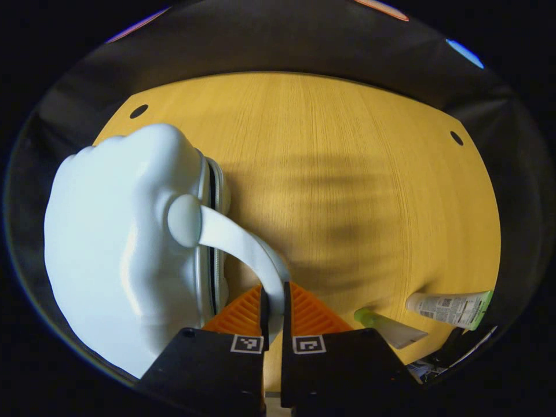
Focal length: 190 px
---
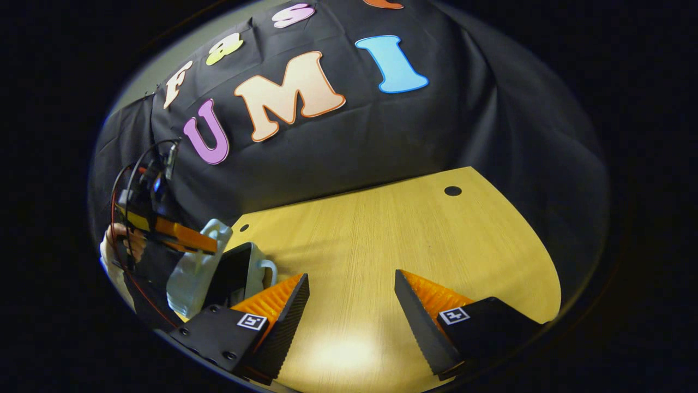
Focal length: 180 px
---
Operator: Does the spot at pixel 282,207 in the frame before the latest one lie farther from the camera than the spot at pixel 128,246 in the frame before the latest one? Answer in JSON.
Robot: {"estimate": true}
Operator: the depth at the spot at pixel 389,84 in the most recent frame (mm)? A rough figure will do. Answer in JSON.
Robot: {"estimate_mm": 419}
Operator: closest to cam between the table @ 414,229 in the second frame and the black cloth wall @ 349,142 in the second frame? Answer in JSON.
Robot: {"estimate": "table"}
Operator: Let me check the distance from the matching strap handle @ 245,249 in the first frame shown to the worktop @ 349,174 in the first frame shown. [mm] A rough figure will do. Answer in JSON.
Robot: {"estimate_mm": 195}
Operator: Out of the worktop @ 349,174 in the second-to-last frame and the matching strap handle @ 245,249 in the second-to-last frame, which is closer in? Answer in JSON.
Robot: {"estimate": "matching strap handle"}
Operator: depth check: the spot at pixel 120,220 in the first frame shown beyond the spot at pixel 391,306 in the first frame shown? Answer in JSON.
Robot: {"estimate": false}
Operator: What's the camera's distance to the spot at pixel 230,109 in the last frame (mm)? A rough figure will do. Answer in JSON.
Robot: {"estimate_mm": 456}
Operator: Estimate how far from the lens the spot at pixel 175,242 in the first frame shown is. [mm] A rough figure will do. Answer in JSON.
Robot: {"estimate_mm": 88}
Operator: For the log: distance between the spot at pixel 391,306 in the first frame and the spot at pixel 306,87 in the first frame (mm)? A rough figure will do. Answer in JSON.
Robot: {"estimate_mm": 455}
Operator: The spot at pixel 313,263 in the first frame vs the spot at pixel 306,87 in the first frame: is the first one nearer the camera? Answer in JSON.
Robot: {"estimate": true}
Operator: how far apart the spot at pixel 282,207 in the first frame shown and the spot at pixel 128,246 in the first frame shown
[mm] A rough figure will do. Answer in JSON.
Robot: {"estimate_mm": 179}
